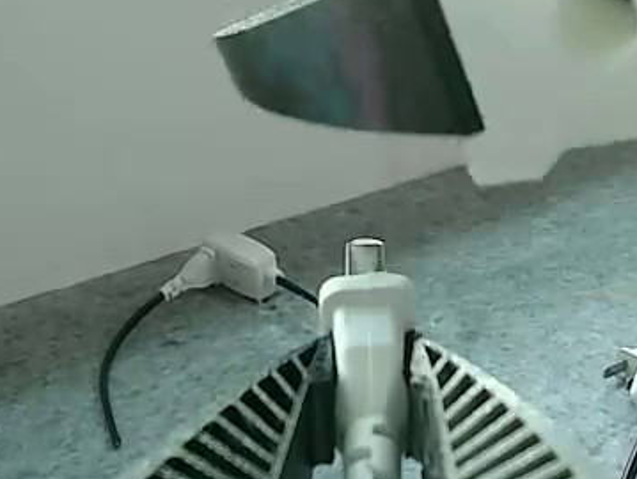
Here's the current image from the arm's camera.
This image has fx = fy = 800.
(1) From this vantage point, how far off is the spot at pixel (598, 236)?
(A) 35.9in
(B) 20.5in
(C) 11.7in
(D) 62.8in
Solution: (B)
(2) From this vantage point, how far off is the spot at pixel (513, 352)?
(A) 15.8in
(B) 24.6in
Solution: (A)
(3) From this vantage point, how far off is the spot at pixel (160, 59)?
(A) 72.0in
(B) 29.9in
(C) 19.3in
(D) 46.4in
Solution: (C)
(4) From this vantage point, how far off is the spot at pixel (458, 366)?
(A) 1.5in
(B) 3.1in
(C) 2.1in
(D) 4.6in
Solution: (D)
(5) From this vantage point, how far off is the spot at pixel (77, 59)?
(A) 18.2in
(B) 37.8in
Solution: (A)
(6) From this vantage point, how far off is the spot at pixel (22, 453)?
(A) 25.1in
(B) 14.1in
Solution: (B)
